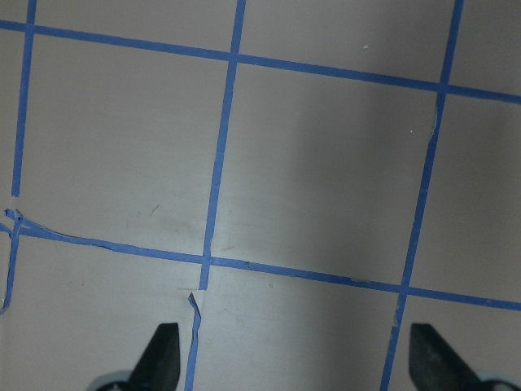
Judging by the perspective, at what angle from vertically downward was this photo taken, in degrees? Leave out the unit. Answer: 6
